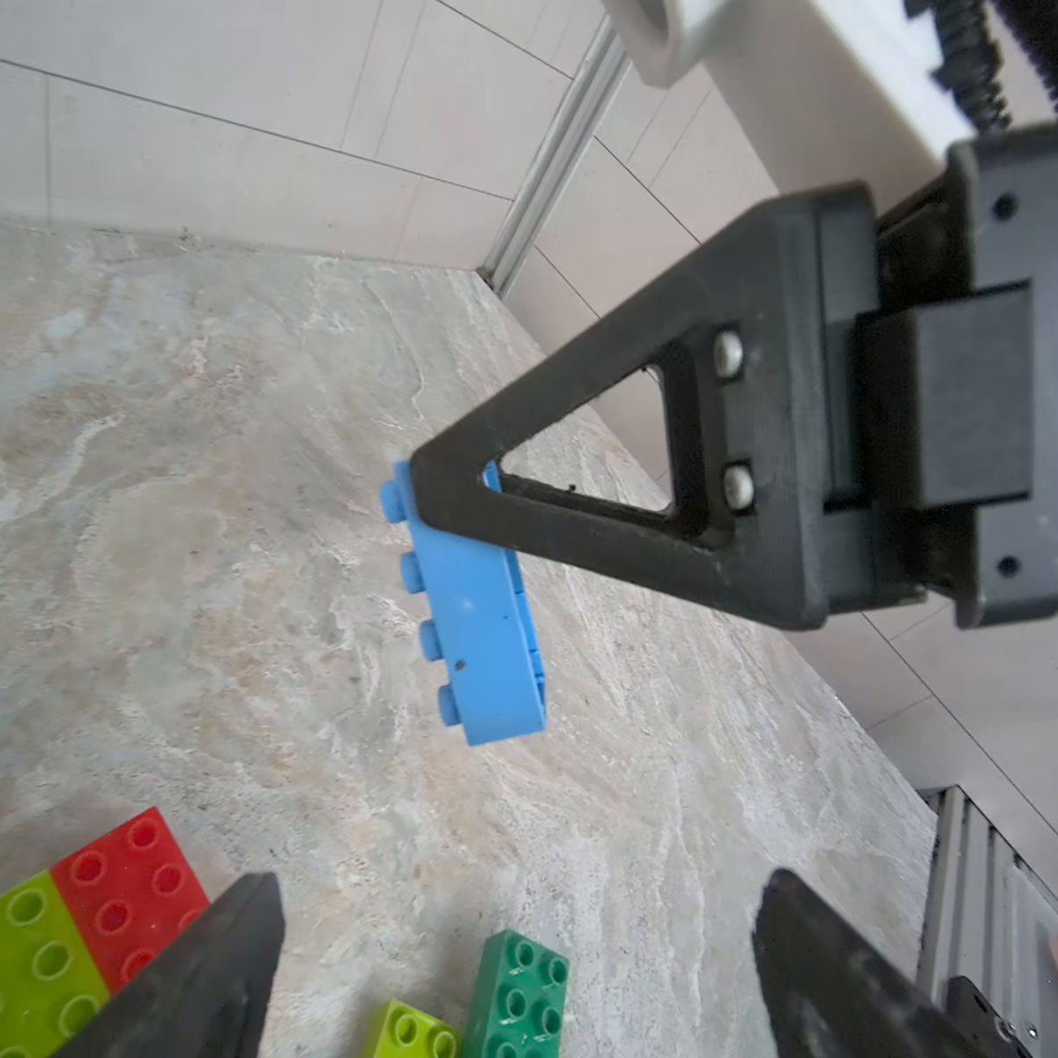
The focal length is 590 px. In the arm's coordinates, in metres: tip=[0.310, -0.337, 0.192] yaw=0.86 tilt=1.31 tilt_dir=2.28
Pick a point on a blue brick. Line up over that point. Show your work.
Blue brick: at (474, 633)
Going straight down, the gripper lands: below the picture
Offset right in the picture ≈ -0.005 m
Offset up in the picture ≈ 0.056 m
Picture right, in the arm's axes = (cos(yaw), sin(yaw)) = (cos(0.86), sin(0.86)) = (0.652, 0.758)
Picture up, in the arm's axes = (-sin(yaw), cos(yaw)) = (-0.758, 0.652)
Move = offset right × picture right + offset up × picture up = -0.005 × (0.652, 0.758) + 0.056 × (-0.758, 0.652) = (-0.046, 0.033) m
Goal = tip + move = (0.310, -0.337) + (-0.046, 0.033) = (0.264, -0.304) m
Distance to move = √((-0.046)² + 0.033²) = 0.057 m
Lined up before moving (within 0.02 m)? 0.057 ≥ 0.02, so no
